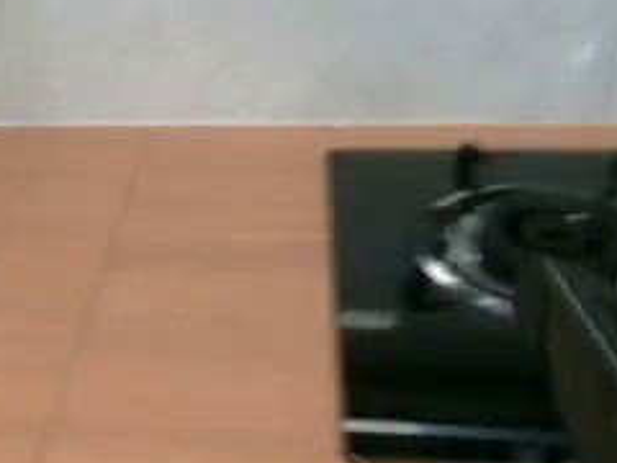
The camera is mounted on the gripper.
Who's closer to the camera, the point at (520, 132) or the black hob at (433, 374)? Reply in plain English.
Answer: The black hob at (433, 374) sits closer.
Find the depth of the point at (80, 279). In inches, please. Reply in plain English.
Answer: It's 26.5 inches away.
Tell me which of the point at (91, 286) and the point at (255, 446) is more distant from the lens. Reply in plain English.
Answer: The more distant is the point at (91, 286).
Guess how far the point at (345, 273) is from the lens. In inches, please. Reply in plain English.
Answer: It's 26.9 inches away.
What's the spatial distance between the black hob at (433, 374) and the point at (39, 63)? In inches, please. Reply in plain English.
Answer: 22.0 inches
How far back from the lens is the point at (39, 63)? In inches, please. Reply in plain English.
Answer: I'd estimate 35.1 inches.
